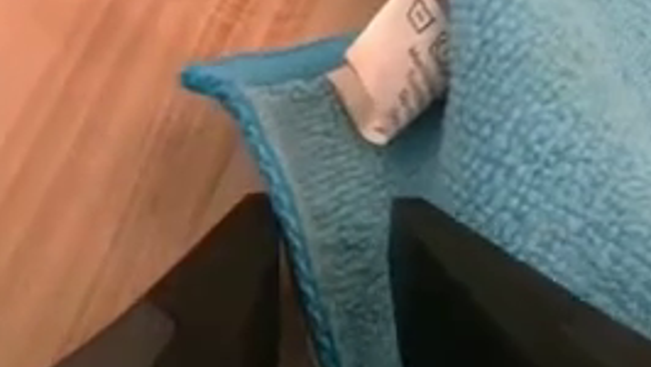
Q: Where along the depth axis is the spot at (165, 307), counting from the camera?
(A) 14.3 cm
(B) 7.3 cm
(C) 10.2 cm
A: (B) 7.3 cm
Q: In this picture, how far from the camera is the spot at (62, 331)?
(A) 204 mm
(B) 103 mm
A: (B) 103 mm
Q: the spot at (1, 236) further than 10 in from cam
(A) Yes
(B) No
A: (B) No
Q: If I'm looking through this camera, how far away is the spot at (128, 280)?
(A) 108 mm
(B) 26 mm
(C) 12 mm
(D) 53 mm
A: (A) 108 mm
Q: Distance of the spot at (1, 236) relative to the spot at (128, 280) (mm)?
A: 18 mm
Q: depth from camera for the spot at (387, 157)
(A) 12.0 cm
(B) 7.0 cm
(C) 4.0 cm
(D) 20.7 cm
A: (A) 12.0 cm
